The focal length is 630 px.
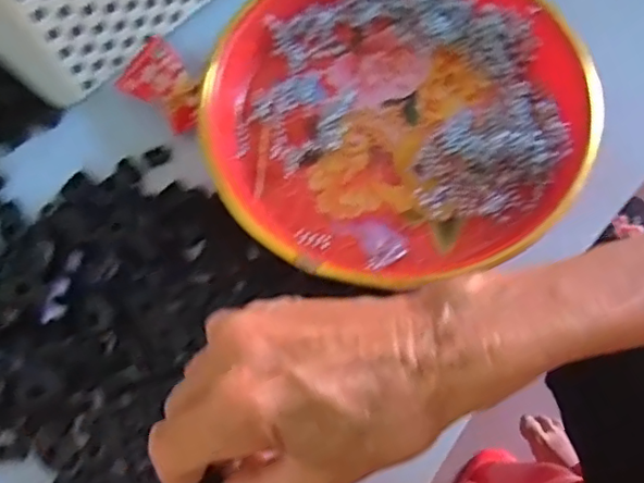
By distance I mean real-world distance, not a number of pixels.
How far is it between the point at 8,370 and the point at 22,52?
16.6cm

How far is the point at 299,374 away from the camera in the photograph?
21.0 centimetres

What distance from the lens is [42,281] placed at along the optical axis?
353 mm

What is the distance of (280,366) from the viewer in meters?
0.211

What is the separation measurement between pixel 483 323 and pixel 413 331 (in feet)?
0.082

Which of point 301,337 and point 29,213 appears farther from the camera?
point 29,213

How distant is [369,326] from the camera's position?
0.226 metres

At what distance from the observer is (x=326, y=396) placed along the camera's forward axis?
20.8cm

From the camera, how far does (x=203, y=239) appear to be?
0.369m

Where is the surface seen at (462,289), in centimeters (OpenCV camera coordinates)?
(5.3, 1.8, 23.3)

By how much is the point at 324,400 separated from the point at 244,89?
9.63 inches

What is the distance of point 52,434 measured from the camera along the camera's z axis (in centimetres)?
32.8

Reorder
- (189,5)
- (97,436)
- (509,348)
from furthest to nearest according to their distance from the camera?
1. (189,5)
2. (97,436)
3. (509,348)

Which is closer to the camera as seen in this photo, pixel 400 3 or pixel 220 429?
pixel 220 429

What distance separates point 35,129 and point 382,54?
213 millimetres

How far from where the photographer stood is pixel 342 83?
0.405 meters

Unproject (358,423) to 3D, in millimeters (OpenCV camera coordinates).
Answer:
(13, 62, 209)

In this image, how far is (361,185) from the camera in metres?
0.375

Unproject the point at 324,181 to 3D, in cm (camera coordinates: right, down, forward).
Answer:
(0.3, -3.4, 37.6)

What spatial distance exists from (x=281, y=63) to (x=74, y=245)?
0.526 feet

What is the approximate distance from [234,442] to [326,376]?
0.123 feet

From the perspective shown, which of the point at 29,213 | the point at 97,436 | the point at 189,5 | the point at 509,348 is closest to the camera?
the point at 509,348

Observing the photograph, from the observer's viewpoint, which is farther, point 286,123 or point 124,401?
point 286,123
